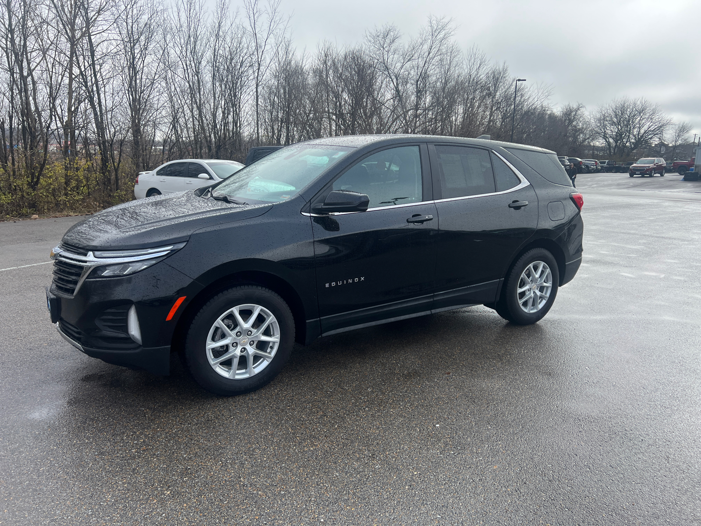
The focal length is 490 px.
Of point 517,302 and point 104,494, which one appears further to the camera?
point 517,302

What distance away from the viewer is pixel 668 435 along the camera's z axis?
3.07 metres

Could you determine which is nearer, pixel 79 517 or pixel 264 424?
pixel 79 517

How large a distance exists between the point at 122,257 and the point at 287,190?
128cm

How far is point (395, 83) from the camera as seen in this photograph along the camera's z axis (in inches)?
1057

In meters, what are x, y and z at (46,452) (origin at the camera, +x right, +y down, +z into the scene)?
(-1.67, 1.04, 2.70)

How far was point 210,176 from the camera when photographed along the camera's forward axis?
484 inches

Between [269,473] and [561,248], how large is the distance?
12.4 ft

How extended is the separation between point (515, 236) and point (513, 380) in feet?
4.76

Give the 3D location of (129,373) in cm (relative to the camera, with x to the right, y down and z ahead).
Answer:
(-166, 83, 371)

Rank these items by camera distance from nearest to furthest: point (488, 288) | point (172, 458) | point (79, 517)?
1. point (79, 517)
2. point (172, 458)
3. point (488, 288)

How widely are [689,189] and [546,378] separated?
33918 mm

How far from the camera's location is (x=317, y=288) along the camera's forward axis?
139 inches

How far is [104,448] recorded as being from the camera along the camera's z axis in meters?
2.76

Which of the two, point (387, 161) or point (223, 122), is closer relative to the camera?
point (387, 161)

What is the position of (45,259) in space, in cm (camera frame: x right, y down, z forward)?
(-482, -5, 779)

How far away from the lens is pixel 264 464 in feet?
8.71

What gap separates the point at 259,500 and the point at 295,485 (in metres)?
0.20

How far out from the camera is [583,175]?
183 ft

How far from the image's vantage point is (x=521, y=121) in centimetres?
4491

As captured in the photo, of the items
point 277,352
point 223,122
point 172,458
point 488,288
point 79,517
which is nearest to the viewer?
point 79,517

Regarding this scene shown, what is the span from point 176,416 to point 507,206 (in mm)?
3300

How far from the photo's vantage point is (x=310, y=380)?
369cm
